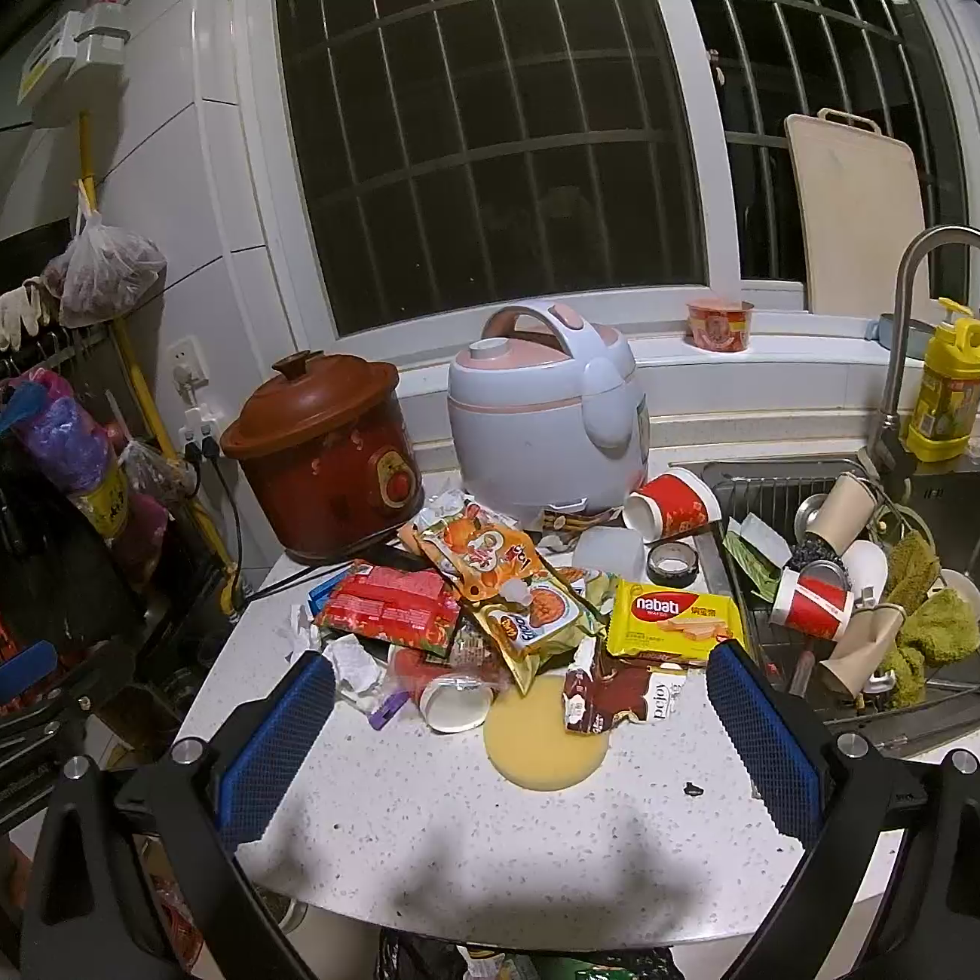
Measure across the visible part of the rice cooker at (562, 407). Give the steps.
Real size ≈ 19.3 cm
Edges: (451, 434), (642, 388)
Size in pixels = √((642 − 451)² + (434 − 388)²) = 196 px
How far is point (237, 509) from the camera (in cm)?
77.6
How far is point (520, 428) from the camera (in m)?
0.41
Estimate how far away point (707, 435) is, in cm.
60.6
